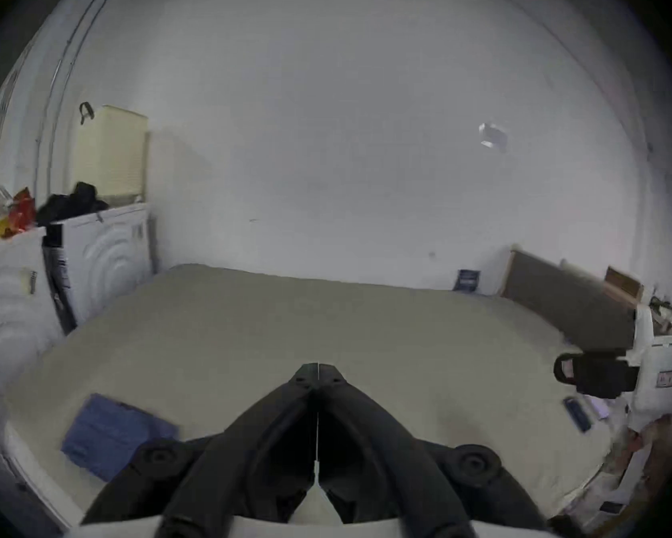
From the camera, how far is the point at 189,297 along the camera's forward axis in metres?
0.747

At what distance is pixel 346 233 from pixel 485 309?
0.840m

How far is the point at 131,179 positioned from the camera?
0.782 m

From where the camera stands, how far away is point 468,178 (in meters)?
1.095

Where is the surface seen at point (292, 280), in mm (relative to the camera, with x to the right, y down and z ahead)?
(-212, 56, 1104)

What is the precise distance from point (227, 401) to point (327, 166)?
1025 millimetres

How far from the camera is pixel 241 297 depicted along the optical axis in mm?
840

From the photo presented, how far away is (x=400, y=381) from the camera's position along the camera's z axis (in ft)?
1.698

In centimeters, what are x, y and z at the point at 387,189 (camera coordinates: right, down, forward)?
(26.5, -40.2, 108.8)

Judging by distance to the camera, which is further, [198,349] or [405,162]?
[405,162]

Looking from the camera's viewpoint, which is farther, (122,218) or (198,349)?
(122,218)

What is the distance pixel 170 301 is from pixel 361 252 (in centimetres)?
91.7

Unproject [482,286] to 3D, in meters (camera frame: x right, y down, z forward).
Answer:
(0.972, 0.109, 1.313)

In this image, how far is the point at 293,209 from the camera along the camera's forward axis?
3.552 feet

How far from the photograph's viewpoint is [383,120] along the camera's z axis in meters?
0.972

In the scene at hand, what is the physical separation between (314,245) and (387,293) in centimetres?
44.0

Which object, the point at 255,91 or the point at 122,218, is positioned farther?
the point at 255,91

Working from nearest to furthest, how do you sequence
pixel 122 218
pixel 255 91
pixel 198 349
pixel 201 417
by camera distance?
pixel 201 417 < pixel 198 349 < pixel 122 218 < pixel 255 91

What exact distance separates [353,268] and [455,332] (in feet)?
2.012

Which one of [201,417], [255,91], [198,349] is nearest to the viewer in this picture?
[201,417]

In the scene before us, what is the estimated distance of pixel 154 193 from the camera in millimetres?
969

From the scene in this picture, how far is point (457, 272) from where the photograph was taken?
1.268 meters

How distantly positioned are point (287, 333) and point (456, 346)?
56.8 centimetres
